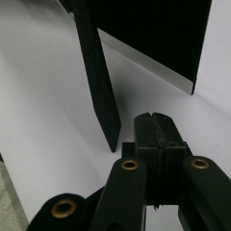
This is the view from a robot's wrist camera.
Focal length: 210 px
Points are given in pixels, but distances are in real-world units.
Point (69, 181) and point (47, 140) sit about 1.8 inches from each other.
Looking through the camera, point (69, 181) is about 7.1 inches away.
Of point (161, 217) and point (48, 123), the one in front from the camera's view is point (161, 217).
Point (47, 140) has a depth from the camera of 7.9 inches.
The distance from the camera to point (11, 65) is 9.8 inches.
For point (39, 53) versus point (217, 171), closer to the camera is point (217, 171).
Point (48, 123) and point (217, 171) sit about 6.8 inches from each other.
